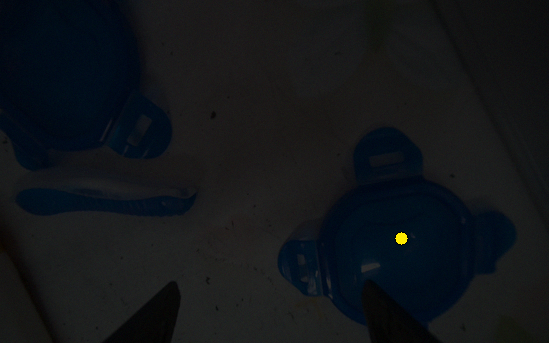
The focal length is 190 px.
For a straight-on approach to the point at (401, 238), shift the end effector 2.8 inches right and 0.5 inches up.
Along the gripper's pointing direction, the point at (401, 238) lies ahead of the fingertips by 0.8 inches.
